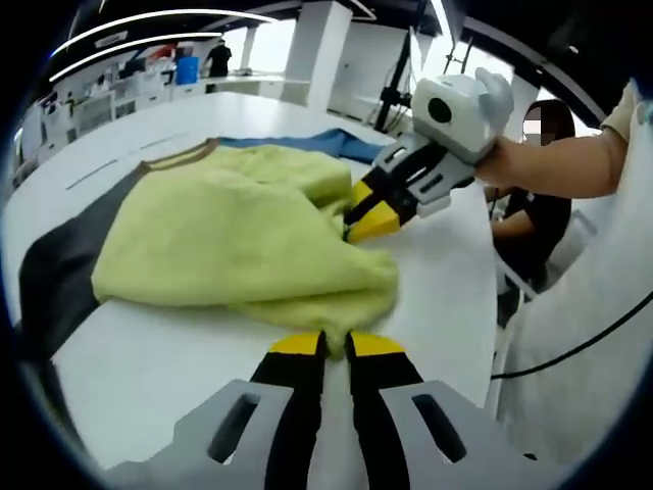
(1) Is the spot at column 494, row 261 set back farther from the camera than the spot at column 344, row 108?
Solution: no
(2) How far away does the spot at column 502, row 263 sit from the point where this was shot? Answer in a sentence.
Solution: The distance between the camera and the spot at column 502, row 263 comes out to 56.3 centimeters.
(3) how far apart the spot at column 252, row 338 and the spot at column 494, row 261
Answer in a sentence.
Solution: The spot at column 252, row 338 and the spot at column 494, row 261 are 29.1 centimeters apart.
